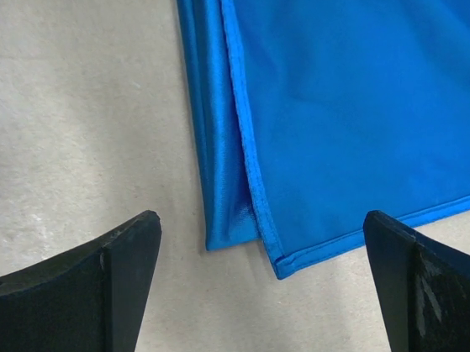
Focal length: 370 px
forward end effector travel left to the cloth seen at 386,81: 8 centimeters
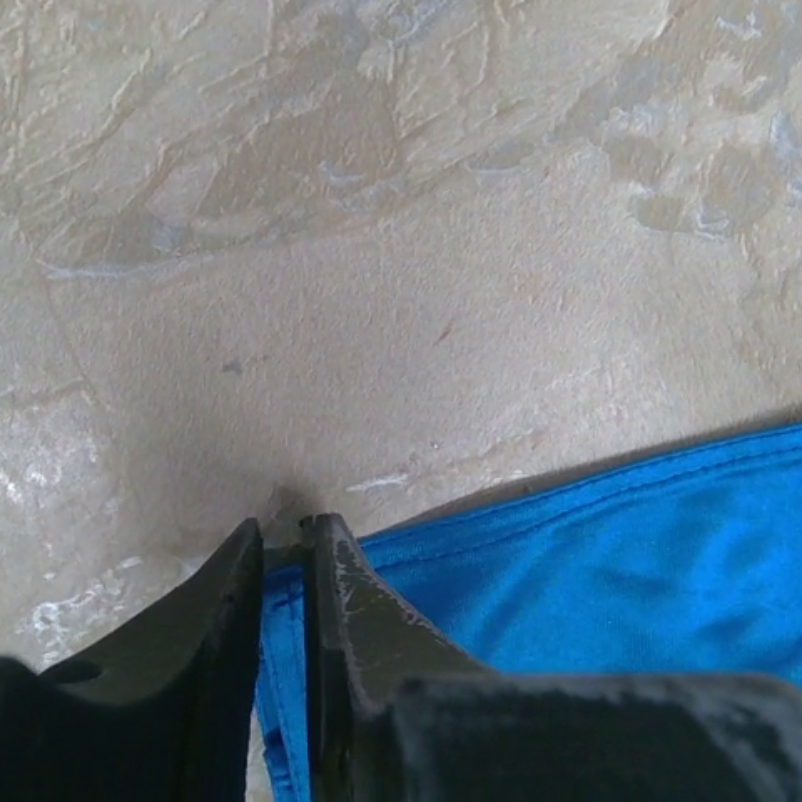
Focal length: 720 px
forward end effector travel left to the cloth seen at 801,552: 1 centimeter
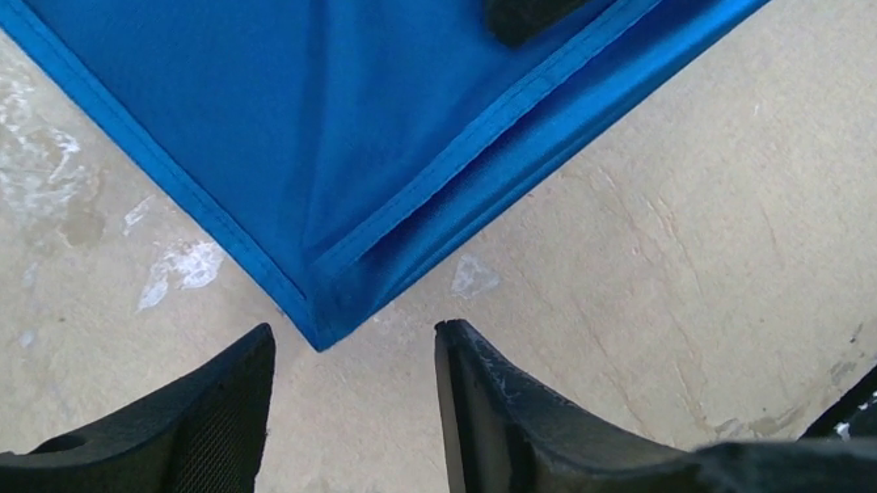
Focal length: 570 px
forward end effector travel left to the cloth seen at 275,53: 6 centimeters
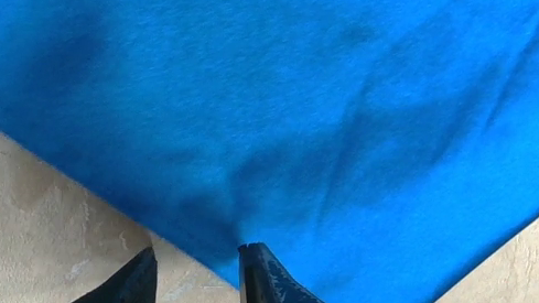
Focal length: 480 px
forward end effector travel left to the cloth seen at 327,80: 3 centimeters
